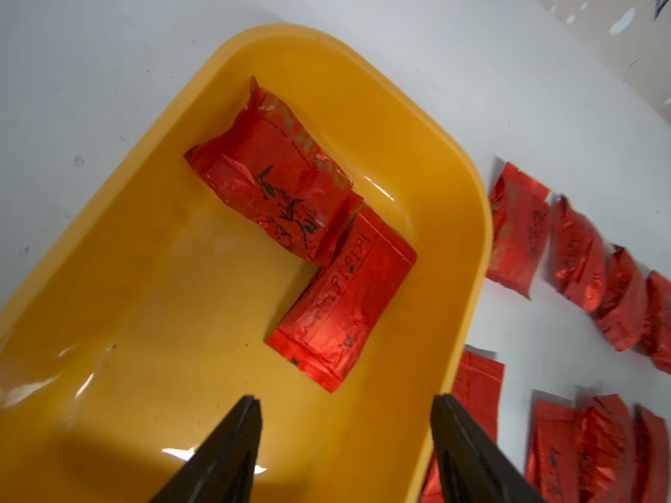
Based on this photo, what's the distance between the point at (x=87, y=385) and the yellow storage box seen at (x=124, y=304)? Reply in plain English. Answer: A string stretched from the point at (x=87, y=385) to the yellow storage box seen at (x=124, y=304) would measure 38 mm.
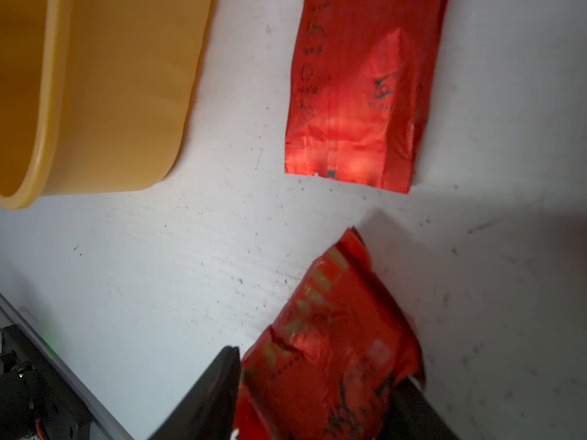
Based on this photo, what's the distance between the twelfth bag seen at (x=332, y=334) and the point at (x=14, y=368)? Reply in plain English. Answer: A string stretched from the twelfth bag seen at (x=332, y=334) to the point at (x=14, y=368) would measure 385 mm.
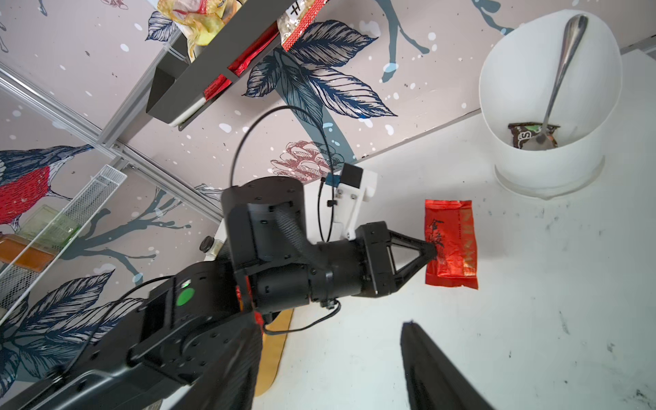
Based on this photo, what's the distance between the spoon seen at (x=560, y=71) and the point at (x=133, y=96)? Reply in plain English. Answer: A string stretched from the spoon seen at (x=560, y=71) to the point at (x=133, y=96) would measure 774 mm.
